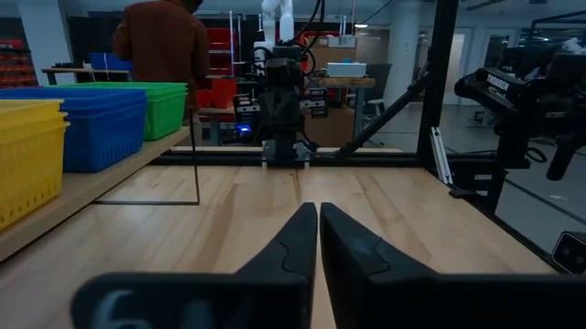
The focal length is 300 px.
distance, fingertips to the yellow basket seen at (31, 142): 21.0 cm
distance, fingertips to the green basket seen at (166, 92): 38.7 cm
